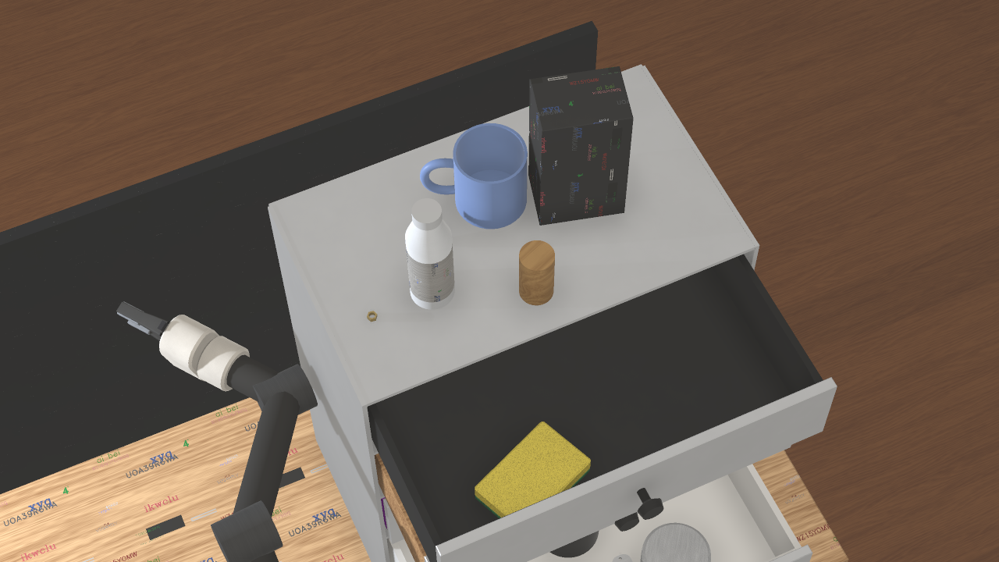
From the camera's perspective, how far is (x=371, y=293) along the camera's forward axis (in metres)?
1.92

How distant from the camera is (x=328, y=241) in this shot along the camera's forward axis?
1.95 metres

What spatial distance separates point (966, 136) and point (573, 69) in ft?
5.01

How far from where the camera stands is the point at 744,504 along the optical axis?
2275 millimetres

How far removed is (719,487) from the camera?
2288 mm

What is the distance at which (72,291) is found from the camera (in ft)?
8.37

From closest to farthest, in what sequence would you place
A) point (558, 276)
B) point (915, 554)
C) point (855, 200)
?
point (558, 276)
point (915, 554)
point (855, 200)

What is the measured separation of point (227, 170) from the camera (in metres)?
2.48

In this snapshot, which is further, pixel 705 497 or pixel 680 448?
pixel 705 497

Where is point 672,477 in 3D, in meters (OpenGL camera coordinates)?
(0.179, -0.203, -1.867)

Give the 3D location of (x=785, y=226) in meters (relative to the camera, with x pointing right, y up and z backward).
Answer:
(0.596, 0.113, -3.751)

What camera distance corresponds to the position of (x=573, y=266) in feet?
6.34

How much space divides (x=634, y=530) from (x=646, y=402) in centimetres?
34.0

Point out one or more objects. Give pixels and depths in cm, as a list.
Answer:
- bottle (429,256): 181.5 cm
- sponge (532,472): 189.9 cm

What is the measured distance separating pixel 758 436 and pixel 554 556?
45.0 centimetres

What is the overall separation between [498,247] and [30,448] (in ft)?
3.93

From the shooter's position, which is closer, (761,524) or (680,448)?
(680,448)

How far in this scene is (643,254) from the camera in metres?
1.94
